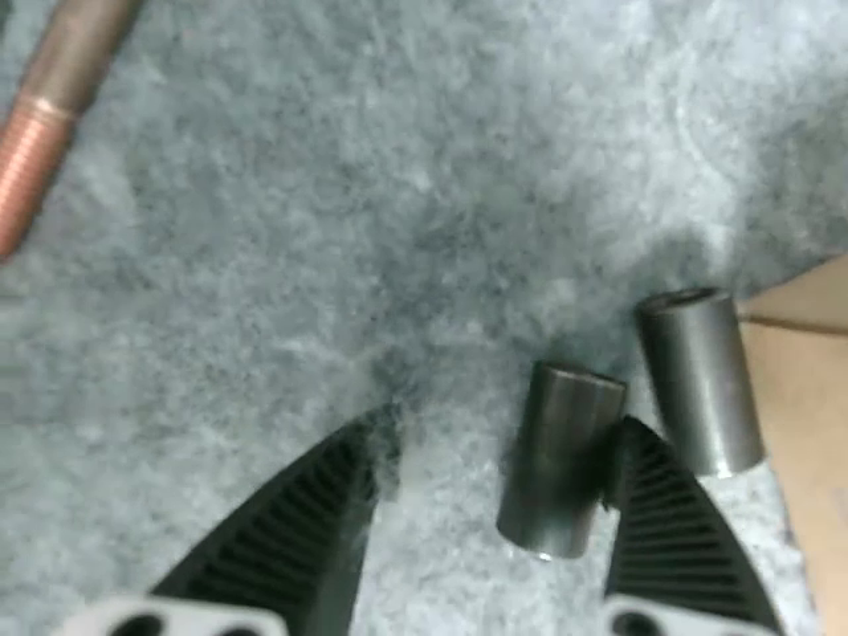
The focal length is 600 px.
Tell me if the dark metal sleeve is wider than 30 mm. True or false?
=> False
I'd like the distance from the camera to the dark metal sleeve. Give it in millimeters.
=> 115
length the dark metal sleeve please
Give it in millimeters.
=> 36
Quick one: depth of the cardboard box (millimeters)?
=> 117
